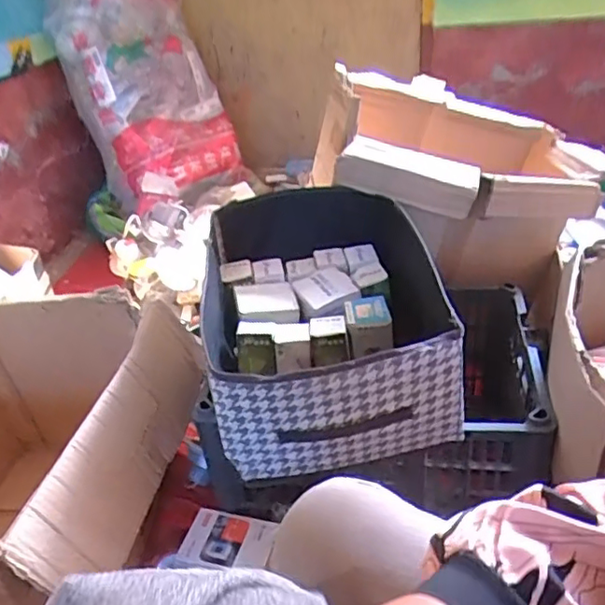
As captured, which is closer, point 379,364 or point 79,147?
point 379,364

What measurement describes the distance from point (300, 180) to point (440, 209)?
1559mm

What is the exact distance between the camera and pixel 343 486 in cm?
48.3

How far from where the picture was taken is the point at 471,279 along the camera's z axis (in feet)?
3.727

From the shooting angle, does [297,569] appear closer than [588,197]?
Yes

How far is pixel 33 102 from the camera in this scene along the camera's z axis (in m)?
2.002

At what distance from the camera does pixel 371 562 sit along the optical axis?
436 mm

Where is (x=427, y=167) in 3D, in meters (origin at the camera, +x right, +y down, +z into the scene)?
(0.206, -0.223, 1.000)

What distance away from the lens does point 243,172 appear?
7.258 ft

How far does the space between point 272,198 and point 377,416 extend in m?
0.498

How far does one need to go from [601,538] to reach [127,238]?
1.462m

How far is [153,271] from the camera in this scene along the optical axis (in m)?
1.539

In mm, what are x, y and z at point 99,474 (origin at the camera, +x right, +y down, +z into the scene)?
(-244, 207, 726)

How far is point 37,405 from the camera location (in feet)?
3.820

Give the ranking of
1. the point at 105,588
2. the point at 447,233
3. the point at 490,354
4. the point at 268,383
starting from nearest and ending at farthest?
the point at 105,588 → the point at 268,383 → the point at 447,233 → the point at 490,354

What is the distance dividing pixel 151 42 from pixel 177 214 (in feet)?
3.398

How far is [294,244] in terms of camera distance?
1.185 metres

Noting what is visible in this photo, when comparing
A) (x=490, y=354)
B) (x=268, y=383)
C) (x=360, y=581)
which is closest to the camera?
(x=360, y=581)

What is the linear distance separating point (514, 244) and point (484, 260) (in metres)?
0.060

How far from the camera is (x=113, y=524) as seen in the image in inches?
28.49

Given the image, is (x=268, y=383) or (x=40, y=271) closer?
(x=268, y=383)

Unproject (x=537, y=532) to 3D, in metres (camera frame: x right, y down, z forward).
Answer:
(0.120, 0.118, 0.309)

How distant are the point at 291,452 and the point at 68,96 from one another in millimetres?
1925
